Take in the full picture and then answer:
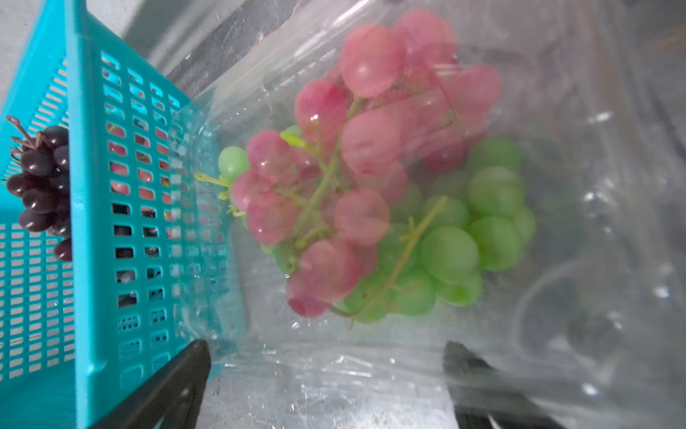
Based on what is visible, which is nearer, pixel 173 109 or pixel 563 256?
pixel 563 256

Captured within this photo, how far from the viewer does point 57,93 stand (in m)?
0.185

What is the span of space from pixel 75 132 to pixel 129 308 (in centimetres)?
7.6

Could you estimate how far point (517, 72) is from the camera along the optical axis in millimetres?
116

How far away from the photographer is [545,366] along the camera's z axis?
0.348ft

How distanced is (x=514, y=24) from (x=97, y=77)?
0.675 feet

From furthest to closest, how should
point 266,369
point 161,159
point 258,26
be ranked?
point 258,26, point 266,369, point 161,159

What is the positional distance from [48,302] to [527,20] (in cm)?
44.4

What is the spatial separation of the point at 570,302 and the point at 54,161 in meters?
0.333

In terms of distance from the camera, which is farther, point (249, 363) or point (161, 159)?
point (249, 363)

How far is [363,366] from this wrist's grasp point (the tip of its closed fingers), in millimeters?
65

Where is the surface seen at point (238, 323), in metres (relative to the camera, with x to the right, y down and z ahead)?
(-0.076, 0.084, 0.200)

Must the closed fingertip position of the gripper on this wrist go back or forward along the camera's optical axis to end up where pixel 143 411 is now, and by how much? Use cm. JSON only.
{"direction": "back", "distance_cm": 3.7}

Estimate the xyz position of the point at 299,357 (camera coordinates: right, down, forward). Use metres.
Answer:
(-0.022, 0.094, 0.169)

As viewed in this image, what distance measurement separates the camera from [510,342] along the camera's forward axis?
0.112m

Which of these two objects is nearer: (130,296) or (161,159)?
(130,296)

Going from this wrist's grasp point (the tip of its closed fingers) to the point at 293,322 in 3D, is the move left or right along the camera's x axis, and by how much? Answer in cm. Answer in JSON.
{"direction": "left", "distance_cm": 2.7}

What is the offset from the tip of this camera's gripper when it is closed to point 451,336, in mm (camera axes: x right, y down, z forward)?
(62, 8, 29)

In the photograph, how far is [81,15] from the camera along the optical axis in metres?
0.117

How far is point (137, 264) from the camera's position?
11.8 centimetres

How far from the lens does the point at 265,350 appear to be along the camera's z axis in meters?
0.185

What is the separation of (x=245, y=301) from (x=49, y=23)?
0.213 metres

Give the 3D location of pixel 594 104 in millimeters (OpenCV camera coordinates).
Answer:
(113, -44, 102)

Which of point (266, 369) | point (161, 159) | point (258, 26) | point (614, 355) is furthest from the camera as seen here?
point (258, 26)

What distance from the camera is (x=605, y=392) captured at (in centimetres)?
9.7

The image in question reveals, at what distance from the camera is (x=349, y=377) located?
0.493 feet

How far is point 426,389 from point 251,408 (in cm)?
13.9
